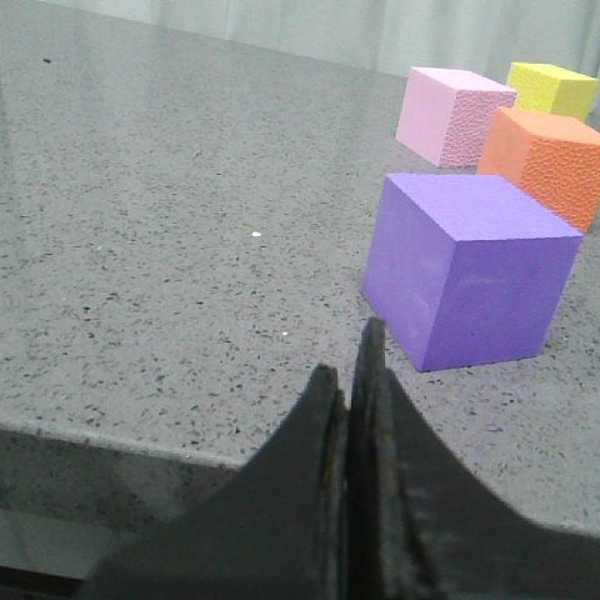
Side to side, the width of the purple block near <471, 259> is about 8.2 cm.
